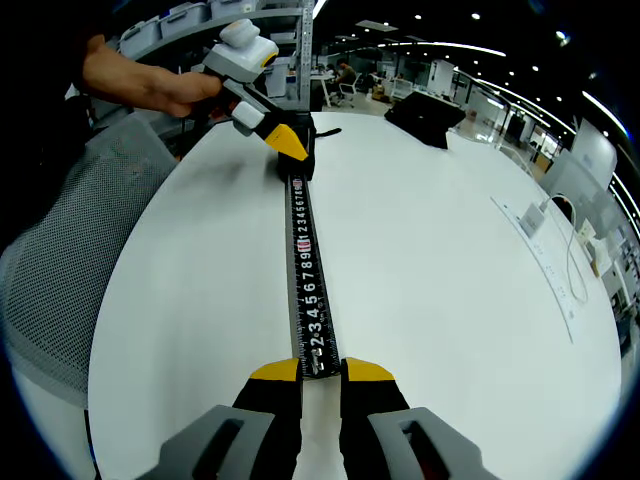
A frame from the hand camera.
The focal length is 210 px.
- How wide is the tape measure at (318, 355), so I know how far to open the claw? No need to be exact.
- 24 mm, roughly.
